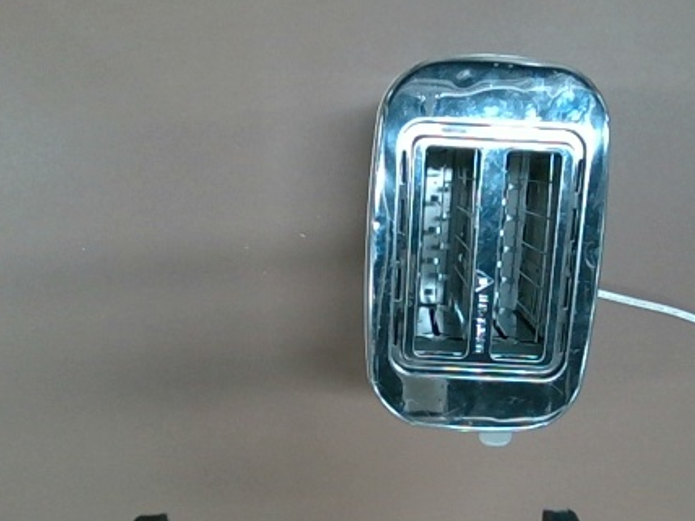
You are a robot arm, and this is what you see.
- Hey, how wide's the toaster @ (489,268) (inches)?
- Roughly 6.1 inches
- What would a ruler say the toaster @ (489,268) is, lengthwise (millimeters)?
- Roughly 245 millimeters
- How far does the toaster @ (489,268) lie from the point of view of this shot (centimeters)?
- Roughly 41.5 centimeters
